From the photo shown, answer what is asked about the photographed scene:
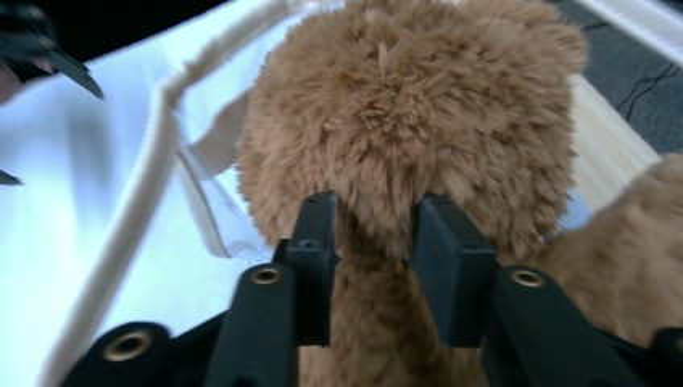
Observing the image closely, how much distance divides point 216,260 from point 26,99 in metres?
0.334

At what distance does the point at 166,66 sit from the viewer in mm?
401

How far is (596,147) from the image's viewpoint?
0.989ft

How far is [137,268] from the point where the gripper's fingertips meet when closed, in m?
0.281

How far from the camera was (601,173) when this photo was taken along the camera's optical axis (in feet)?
0.945

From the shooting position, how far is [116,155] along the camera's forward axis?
36.2cm

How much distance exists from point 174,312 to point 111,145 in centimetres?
19.8

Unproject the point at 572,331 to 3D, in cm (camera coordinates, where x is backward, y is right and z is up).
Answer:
(-5.5, 3.7, -2.2)

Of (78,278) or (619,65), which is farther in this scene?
(619,65)

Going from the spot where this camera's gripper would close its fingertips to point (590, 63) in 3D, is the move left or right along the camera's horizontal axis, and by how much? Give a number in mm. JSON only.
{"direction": "right", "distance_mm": 814}

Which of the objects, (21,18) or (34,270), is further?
(34,270)

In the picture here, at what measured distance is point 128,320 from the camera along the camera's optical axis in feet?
0.963

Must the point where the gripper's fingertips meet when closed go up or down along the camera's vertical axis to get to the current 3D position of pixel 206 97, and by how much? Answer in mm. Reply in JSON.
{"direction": "up", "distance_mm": 109}

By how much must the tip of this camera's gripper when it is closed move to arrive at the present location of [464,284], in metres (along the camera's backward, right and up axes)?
(0.042, 0.016, -0.012)

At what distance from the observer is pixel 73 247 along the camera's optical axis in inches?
12.92

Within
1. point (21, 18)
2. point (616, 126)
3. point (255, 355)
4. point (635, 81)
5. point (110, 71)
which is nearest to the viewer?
point (255, 355)

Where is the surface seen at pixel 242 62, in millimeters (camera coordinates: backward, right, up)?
(-387, -109, 145)

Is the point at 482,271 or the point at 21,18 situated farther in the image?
the point at 21,18

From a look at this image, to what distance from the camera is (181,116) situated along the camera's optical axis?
0.370 m

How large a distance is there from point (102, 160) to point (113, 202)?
55 mm

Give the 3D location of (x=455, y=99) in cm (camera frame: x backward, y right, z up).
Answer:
(-9.6, 3.1, 2.6)

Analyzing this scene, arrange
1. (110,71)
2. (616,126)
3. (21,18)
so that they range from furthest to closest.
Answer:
1. (110,71)
2. (616,126)
3. (21,18)

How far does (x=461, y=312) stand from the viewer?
0.237 ft

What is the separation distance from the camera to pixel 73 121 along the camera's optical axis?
389 millimetres

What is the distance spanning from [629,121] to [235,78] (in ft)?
3.917

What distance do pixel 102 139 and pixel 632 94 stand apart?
1388mm

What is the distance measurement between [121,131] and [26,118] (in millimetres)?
132
